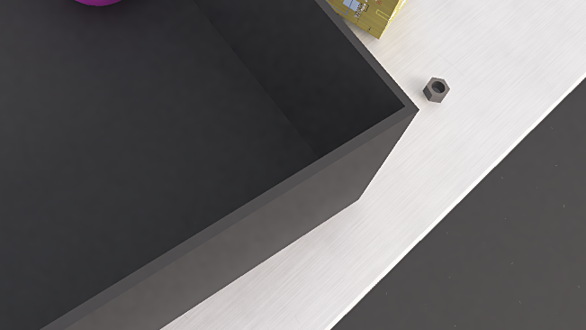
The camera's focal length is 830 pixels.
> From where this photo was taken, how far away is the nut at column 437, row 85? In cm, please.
61 centimetres from the camera.
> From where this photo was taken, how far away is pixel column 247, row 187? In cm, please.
54 centimetres from the camera.
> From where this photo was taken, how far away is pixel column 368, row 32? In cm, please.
63 centimetres from the camera.
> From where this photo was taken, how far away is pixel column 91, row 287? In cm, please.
49 centimetres from the camera.
